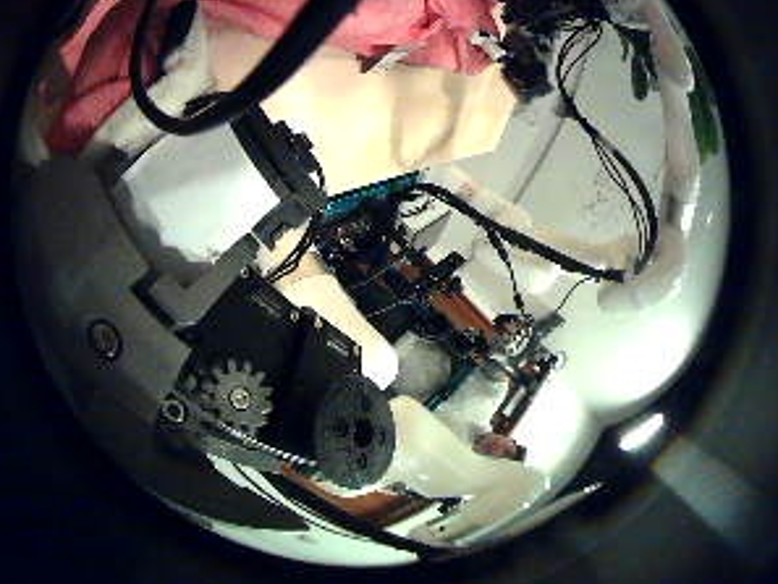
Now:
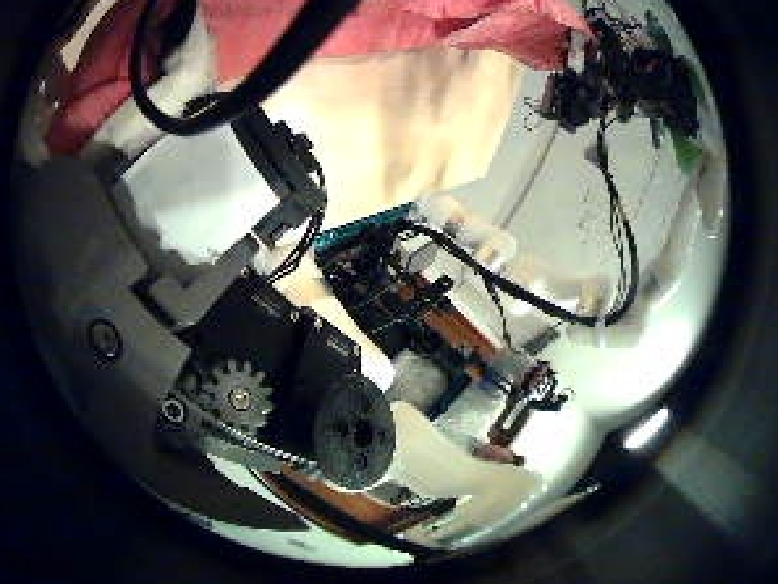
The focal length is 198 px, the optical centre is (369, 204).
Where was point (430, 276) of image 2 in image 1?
[437, 256]
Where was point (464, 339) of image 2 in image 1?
[470, 322]
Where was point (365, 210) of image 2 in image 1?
[364, 178]
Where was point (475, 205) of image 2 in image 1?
[485, 178]
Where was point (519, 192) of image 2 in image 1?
[528, 170]
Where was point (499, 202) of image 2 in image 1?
[506, 180]
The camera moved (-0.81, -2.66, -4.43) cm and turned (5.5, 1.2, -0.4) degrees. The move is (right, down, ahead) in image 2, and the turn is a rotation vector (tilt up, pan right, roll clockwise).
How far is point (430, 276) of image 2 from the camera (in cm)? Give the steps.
Same point in image 1: (437, 256)
Lens distortion: small
Corrected for the turn = (437, 256) rotated by (-5.5, -1.2, 0.4) degrees = (434, 277)
Parallax in x = 434 - 430 = 4 px, too small to triangulate
Depth ≈ 174.4 cm
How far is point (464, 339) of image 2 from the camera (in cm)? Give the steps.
Same point in image 1: (470, 322)
Lens distortion: too large to triangulate
Depth ≈ 128.8 cm
